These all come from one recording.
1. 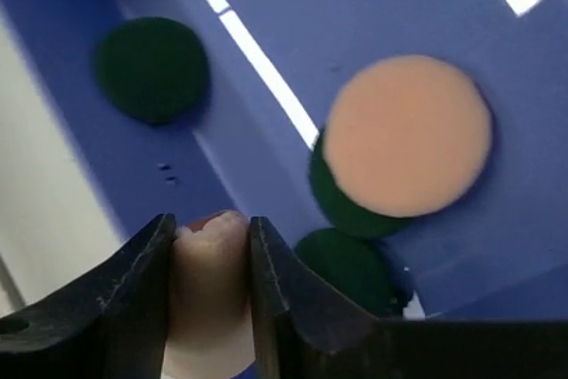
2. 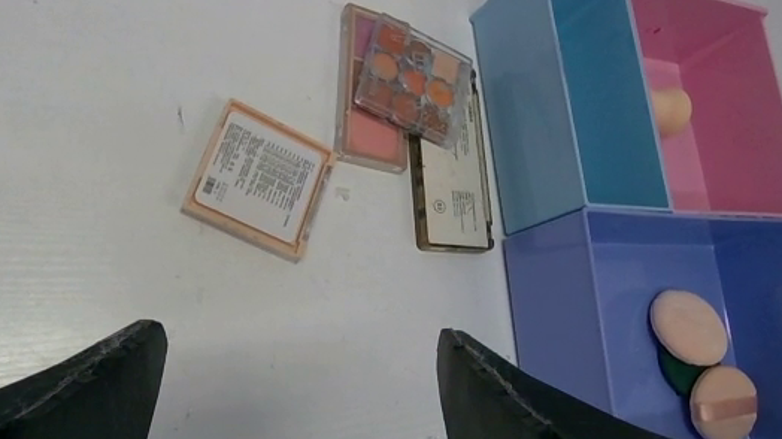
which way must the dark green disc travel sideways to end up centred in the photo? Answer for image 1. right
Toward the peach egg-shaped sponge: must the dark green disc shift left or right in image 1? right
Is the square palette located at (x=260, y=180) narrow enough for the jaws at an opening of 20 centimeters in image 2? Yes.
